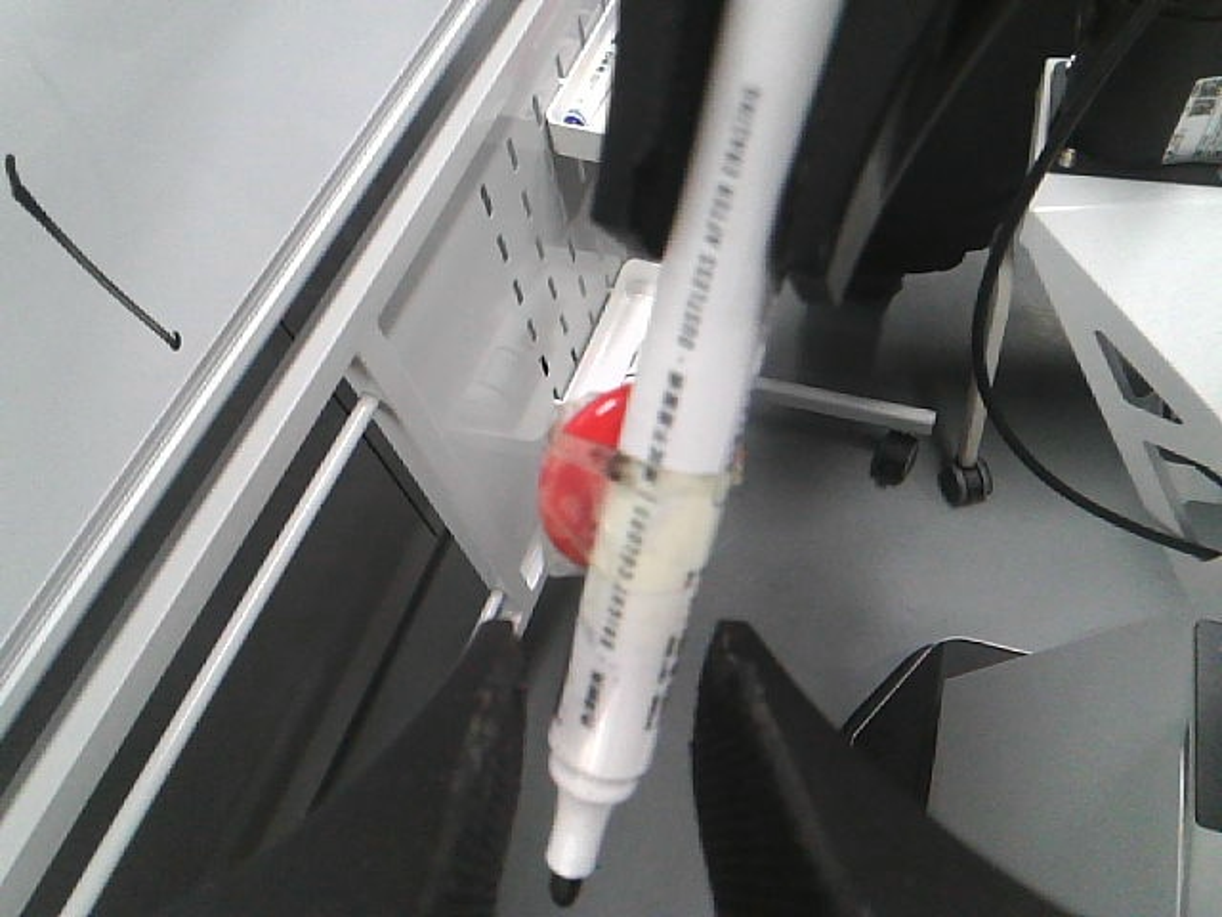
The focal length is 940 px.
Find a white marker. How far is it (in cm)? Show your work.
Location: (659, 520)
Endpoints: (623, 433), (731, 459)
Apparent size = √((731 − 623)² + (459 − 433)²) = 111 px
Actual size ≈ 1.3 cm
Distance = focal length × actual size ÷ apparent size = 940 × 1.3 ÷ 111 = 11.0 cm
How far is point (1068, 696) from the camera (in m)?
0.646
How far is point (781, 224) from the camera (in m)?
0.097
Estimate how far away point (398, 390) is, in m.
0.484
